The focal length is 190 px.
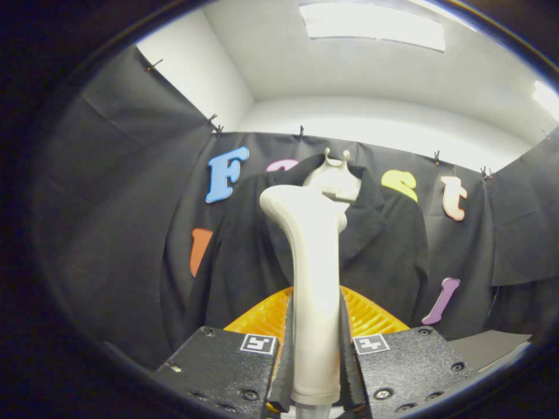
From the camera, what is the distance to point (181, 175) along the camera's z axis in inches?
36.38

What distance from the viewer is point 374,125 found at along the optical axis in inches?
53.17

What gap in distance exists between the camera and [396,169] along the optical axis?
0.825 meters

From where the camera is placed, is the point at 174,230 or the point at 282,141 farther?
the point at 282,141

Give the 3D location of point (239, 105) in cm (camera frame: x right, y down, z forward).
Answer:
(-58.7, -148.9, 198.1)

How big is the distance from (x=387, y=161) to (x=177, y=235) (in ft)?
3.974

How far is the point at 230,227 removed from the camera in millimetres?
345

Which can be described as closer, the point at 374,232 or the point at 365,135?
the point at 374,232

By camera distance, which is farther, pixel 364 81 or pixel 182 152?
pixel 364 81

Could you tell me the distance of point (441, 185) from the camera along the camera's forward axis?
71.0cm

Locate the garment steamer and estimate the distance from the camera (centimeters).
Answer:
(314, 279), 11.2 centimeters

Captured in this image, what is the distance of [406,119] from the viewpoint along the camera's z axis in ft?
4.118

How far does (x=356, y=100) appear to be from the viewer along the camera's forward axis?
1571mm

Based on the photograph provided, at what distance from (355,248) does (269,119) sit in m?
2.030

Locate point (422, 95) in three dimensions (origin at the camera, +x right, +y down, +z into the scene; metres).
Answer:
(1.409, -1.464, 1.169)

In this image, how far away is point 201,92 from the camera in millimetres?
1368

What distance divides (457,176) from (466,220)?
1.053 feet

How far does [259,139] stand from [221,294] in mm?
1032
